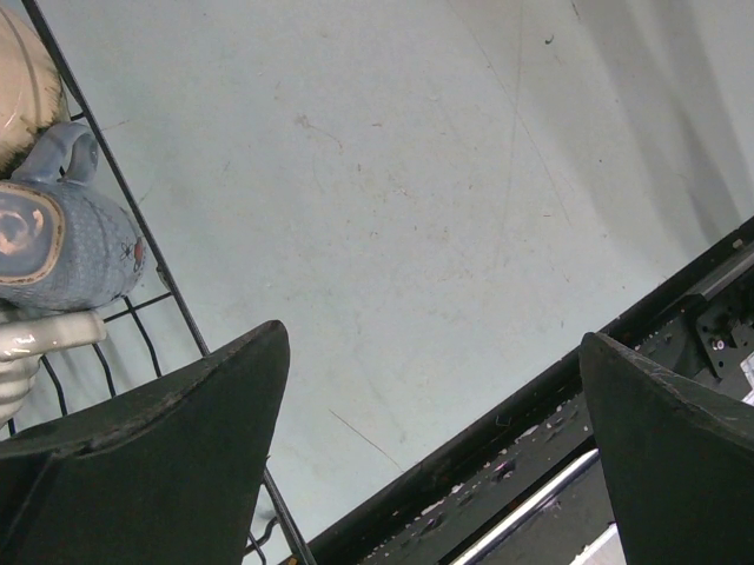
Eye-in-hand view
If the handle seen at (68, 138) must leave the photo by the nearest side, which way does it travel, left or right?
left

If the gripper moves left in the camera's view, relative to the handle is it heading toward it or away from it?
toward it

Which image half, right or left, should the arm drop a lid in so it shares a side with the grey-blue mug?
left

